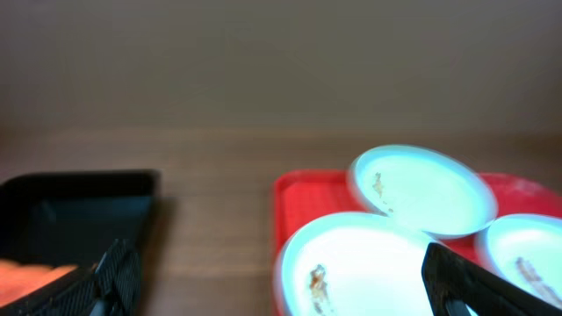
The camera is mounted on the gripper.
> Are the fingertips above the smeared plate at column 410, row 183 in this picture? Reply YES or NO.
NO.
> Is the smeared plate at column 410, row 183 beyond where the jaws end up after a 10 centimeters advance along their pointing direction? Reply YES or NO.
YES.
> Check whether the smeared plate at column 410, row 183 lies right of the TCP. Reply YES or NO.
YES.
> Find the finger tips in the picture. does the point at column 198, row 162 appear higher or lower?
Higher.
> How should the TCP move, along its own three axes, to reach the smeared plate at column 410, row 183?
19.5 centimeters right, then 14.9 centimeters down, then 29.9 centimeters forward.
